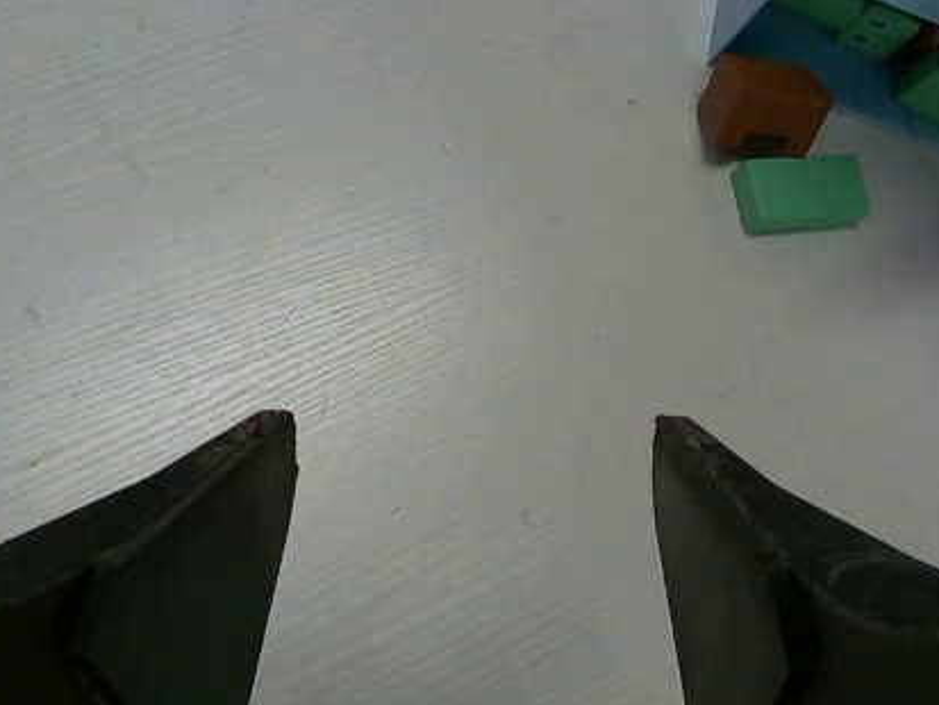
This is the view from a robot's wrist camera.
Query: Sweeping your eyes across from the right edge, would the green cube located at (783, 194) be seen after or before the midpoint?
Result: before
Query: Going to the green cube located at (783, 194) and then back again, does the gripper move leftward first, in the camera's view?
Result: no
Query: Between saying the brown block located at (762, 108) is on the photo's right and saying it is on the photo's left, which is accurate, the first or the second?
Result: the first
Query: To move the brown block located at (762, 108) farther from the middle of the picture, which way would it have to go, left or right?
Result: right
